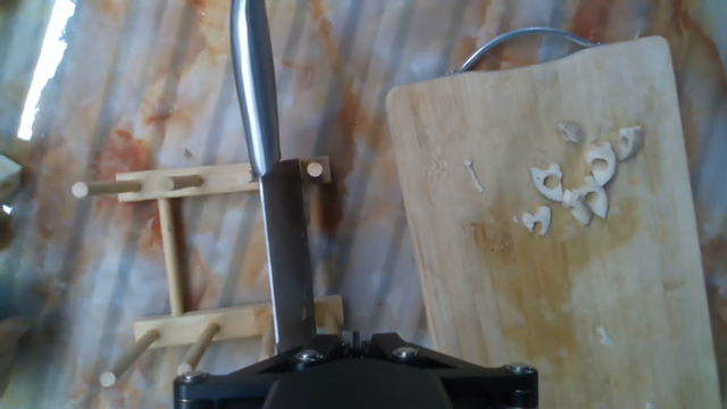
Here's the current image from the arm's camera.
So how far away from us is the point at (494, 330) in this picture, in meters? 0.414
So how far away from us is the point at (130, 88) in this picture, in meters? 0.385
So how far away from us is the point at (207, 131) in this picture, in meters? 0.394
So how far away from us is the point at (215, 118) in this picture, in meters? 0.394
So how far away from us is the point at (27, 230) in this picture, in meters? 0.384
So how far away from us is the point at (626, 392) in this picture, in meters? 0.429
